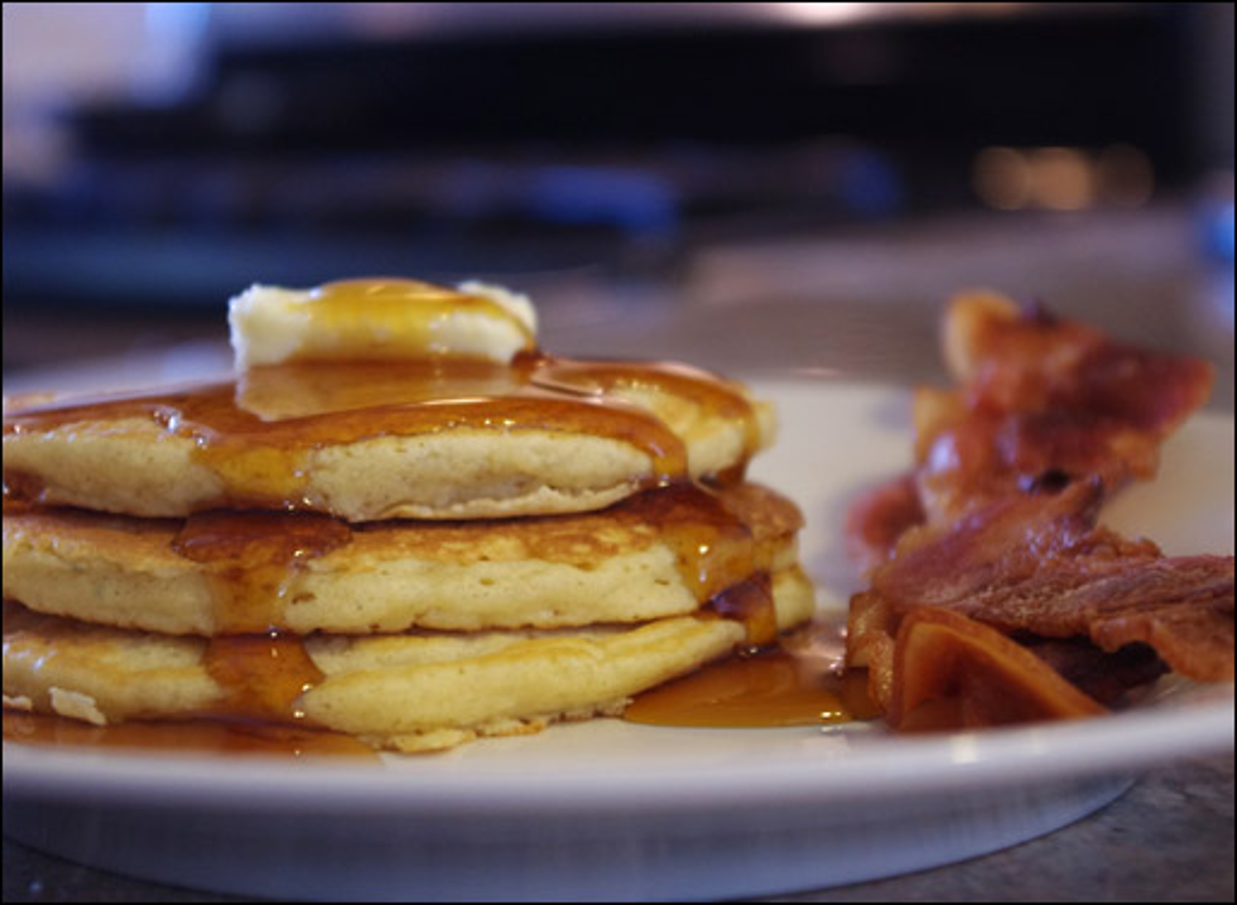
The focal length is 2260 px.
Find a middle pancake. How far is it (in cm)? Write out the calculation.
Position in the image: (400, 564)
Endpoints: (3, 571), (790, 557)
Size in the image = sqrt((790 - 3)**2 + (571 - 557)**2) = 787 px
Real size ~ 9.5 cm
Distance from the camera = focal length * real size / size in the image = 2260 * 9.5 / 787 = 27.3 cm
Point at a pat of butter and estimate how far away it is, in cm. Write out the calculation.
Position in the image: (379, 323)
Endpoints: (229, 323), (535, 321)
Size in the image = sqrt((535 - 229)**2 + (323 - 321)**2) = 306 px
Real size ~ 4.0 cm
Distance from the camera = focal length * real size / size in the image = 2260 * 4.0 / 306 = 29.5 cm
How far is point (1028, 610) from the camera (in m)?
0.27
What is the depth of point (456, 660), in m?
0.27
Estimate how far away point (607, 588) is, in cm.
27.9
